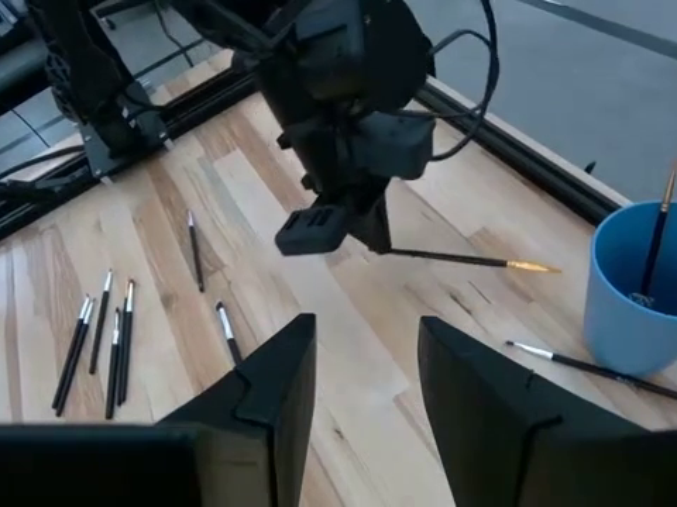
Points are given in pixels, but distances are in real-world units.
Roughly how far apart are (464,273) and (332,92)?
0.23 m

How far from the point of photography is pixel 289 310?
1.520 ft

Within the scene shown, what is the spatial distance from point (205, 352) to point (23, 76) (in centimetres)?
75.0

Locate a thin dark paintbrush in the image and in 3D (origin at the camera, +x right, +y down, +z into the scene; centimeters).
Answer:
(459, 259), at (11.6, 0.6, 44.7)

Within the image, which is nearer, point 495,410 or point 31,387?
point 495,410

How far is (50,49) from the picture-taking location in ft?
1.70

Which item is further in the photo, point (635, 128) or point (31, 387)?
point (635, 128)

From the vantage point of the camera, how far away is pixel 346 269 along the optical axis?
47.6cm

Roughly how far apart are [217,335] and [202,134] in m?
0.36

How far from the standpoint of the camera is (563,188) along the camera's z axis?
0.45 m

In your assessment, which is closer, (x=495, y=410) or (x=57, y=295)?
(x=495, y=410)

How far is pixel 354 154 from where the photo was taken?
355 mm

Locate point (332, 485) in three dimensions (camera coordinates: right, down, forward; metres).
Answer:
(-0.005, 0.182, 0.357)

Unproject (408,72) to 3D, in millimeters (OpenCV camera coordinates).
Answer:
(44, -114, 290)

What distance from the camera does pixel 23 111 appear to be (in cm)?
88.8

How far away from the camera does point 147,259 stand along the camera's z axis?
558mm

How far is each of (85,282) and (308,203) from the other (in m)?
0.30

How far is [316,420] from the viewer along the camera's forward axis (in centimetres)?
39.0
